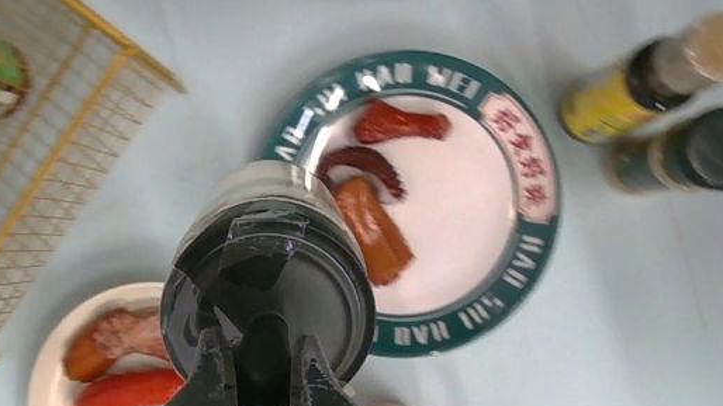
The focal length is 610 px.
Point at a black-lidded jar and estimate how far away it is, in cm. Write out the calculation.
Location: (706, 156)
Endpoints: (676, 125), (699, 189)
Apparent span = sqrt((699 - 676)^2 + (189 - 125)^2) = 68 px
Real span: about 3.4 cm
Depth = focal length * real span / apparent span = 610 * 3.4 / 68 = 30.5 cm
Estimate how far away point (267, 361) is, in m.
0.124
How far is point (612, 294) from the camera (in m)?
0.405
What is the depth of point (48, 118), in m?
0.442
